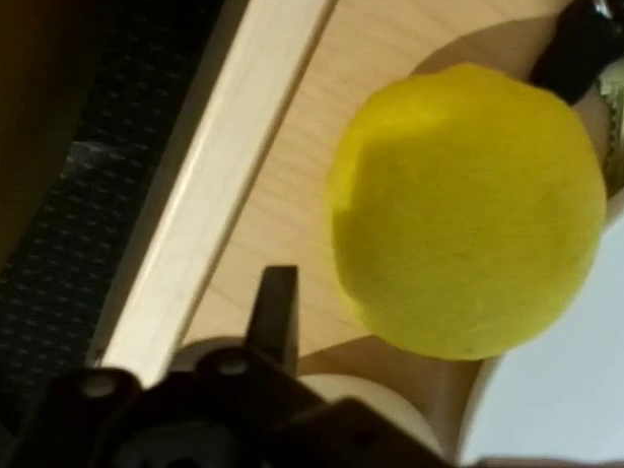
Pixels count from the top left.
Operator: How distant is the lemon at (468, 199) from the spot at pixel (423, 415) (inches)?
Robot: 4.3 in
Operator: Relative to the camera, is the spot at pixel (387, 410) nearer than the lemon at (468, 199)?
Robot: no
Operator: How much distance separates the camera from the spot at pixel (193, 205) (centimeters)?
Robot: 20.6 cm
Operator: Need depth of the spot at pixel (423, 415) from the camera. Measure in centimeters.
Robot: 25.3 cm
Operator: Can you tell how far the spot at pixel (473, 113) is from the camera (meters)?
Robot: 0.169 m
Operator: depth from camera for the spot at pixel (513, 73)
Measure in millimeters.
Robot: 197 mm
